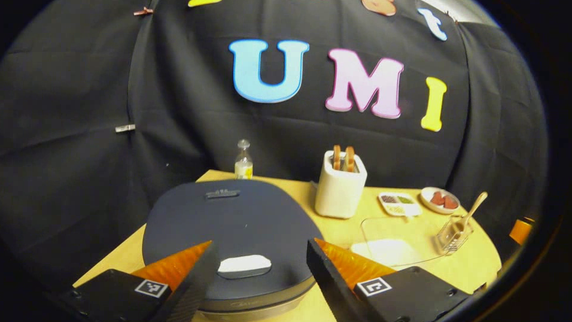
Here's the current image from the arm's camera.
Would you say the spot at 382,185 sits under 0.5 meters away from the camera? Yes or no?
No.
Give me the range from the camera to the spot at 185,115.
0.717 meters.
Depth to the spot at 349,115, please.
0.735 meters.
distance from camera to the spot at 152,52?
0.617 meters.
